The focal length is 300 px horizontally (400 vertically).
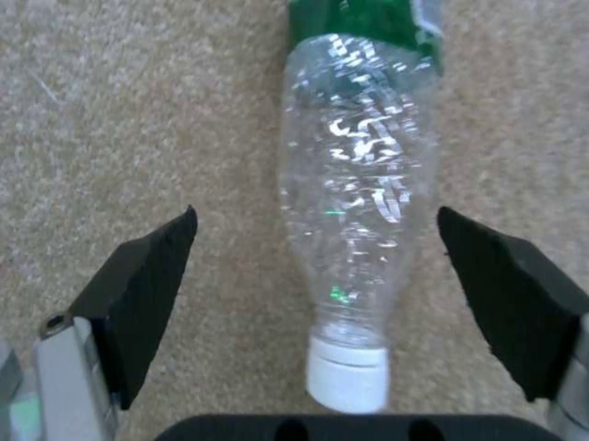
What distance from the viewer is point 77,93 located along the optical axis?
0.524 feet

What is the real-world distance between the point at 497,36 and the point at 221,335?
0.599 ft

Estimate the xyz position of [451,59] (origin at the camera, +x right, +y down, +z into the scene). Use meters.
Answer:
(0.081, -0.063, 0.155)

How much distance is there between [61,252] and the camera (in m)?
0.152

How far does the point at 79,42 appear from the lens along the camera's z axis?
162 mm

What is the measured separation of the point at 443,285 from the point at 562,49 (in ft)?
0.365

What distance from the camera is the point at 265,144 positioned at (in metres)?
0.154

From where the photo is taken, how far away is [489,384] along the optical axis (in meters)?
0.141

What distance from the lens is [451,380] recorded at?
0.142 metres

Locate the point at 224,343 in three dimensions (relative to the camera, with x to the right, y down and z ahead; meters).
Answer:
(-0.036, 0.046, 0.146)

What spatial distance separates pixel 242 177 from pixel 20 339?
12.7 cm

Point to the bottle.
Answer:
(356, 184)

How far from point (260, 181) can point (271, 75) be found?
0.043m

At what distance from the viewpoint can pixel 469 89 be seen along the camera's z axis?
154 millimetres

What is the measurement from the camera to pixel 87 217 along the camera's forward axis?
0.505ft
